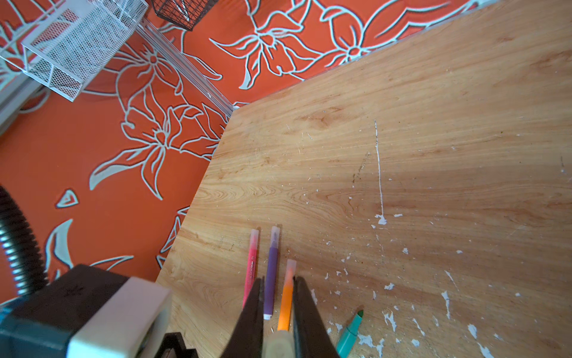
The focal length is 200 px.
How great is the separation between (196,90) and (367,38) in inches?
22.63

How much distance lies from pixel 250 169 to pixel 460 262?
1.413 ft

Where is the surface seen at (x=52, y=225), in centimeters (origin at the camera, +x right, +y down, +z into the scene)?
(-51.2, 10.7, 45.1)

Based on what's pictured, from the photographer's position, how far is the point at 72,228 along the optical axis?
0.473 meters

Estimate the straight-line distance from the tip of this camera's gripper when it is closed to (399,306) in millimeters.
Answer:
207

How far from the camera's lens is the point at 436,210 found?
0.809 ft

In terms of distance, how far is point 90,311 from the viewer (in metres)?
0.080

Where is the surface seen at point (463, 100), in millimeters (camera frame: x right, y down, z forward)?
(264, -99, 287)

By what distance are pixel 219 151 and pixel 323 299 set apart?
0.555 metres

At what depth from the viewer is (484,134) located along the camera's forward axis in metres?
0.253

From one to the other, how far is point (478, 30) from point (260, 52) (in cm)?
47.1

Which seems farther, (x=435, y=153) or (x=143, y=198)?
(x=143, y=198)

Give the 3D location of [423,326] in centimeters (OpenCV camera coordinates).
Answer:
(14.9, 14.6, 20.8)

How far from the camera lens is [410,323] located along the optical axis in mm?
214

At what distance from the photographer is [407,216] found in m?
0.263

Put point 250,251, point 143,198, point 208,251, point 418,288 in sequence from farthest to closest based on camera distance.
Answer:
point 143,198
point 208,251
point 250,251
point 418,288

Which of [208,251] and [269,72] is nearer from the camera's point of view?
[208,251]

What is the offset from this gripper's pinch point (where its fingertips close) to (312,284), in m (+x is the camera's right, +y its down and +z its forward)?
(0.047, 0.101, 0.201)

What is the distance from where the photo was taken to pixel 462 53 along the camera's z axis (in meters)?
0.322

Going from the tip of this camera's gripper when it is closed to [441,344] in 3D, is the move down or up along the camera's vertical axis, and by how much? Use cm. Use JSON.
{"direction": "down", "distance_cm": 10.3}

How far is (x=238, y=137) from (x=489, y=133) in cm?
57.4

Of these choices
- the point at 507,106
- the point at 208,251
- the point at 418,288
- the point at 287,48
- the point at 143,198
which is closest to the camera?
the point at 418,288

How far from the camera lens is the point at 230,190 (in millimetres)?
542

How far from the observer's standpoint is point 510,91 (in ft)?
0.844

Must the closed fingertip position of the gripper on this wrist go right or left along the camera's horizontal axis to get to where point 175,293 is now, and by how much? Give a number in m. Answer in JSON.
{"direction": "left", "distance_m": 0.252}

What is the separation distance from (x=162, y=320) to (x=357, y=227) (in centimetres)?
26.3

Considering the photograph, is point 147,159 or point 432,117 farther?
point 147,159
